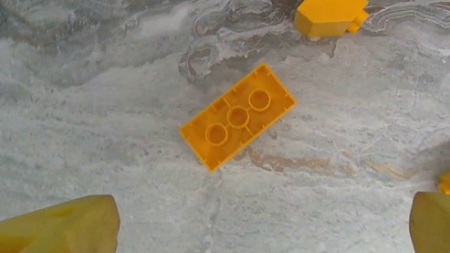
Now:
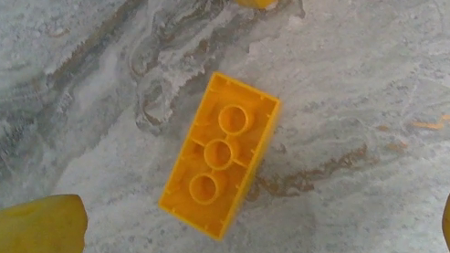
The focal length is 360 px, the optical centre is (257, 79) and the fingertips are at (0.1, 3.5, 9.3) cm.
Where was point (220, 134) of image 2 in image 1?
[245, 104]
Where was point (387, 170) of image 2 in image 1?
[335, 182]
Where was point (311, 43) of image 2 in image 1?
[328, 77]
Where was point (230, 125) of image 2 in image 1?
[254, 102]
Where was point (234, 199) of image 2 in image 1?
[234, 151]
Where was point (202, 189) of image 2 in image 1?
[213, 134]
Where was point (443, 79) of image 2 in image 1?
[396, 142]
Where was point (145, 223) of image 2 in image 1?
[149, 139]
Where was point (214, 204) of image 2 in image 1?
[219, 147]
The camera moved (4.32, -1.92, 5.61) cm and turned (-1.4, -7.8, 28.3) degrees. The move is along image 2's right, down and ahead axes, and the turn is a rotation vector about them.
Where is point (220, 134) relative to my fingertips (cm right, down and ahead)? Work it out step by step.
Same point in image 1: (245, 104)
Lens distortion: small
Corrected for the turn = (245, 104) rotated by (1.4, 7.8, -28.3) degrees = (303, 86)
Shift in x = 303 − 220 = 83 px
Pixels from centre = 303 − 257 = 46 px
Depth = (focal length × move right − pixels from centre × move ahead) ÷ shift = (360 × 4.32 − 46 × 5.61) ÷ 83 = (1555.2 − 258.06) ÷ 83 = 1297.14 ÷ 83 = 15.6 cm
Right of the camera = (x − centre x) × depth ÷ focal length = (220 − 257) × 15.6 ÷ 360 = -1.6 cm
Down from the camera = (y − centre y) × depth ÷ focal length = (134 − 79) × 15.6 ÷ 360 = 2.4 cm
Offset = (right, down, depth) − fingertips = (-1.6, 2.4, 15.6) − (0.1, 3.5, 9.3) = (-1.7, -1.1, 6.3) cm
Would the fingertips close on that exact spot? no
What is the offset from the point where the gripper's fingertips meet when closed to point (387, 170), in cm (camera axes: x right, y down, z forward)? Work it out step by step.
Same point in image 1: (335, 182)
Lens distortion: small
Corrected for the turn = (335, 182) rotated by (1.4, 7.8, -28.3) degrees = (426, 114)
Shift in y = 114 − 170 = -56 px
Pixels from centre = 114 − 79 = 35 px
Depth = (focal length × move down − pixels from centre × move ahead) ÷ shift = (360 × (-1.92) − 35 × 5.61) ÷ (-56) = (-691.2 − 196.35) ÷ (-56) = -887.55 ÷ (-56) = 15.8 cm
Right of the camera = (x − centre x) × depth ÷ focal length = (387 − 257) × 15.8 ÷ 360 = 5.7 cm
Down from the camera = (y − centre y) × depth ÷ focal length = (170 − 79) × 15.8 ÷ 360 = 4.0 cm
Offset = (right, down, depth) − fingertips = (5.7, 4.0, 15.8) − (0.1, 3.5, 9.3) = (5.6, 0.5, 6.5) cm
Would the fingertips close on that exact spot? no
